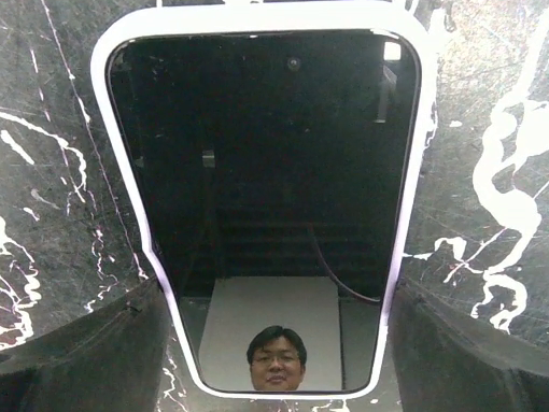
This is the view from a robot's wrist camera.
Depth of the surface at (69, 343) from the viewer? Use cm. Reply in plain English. The surface at (69, 343) is at a depth of 8.5 cm.
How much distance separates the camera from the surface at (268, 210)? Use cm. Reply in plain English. The estimated depth of the surface at (268, 210) from the camera is 12.7 cm.
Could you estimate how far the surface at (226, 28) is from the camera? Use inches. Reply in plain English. In this image, the depth of the surface at (226, 28) is roughly 3.8 in.
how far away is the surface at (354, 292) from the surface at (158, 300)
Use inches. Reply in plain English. The Euclidean distance from the surface at (158, 300) to the surface at (354, 292) measures 2.6 in.
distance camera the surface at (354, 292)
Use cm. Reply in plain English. Measured from the camera, the surface at (354, 292) is 14.7 cm away.
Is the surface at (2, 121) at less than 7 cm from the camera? No.
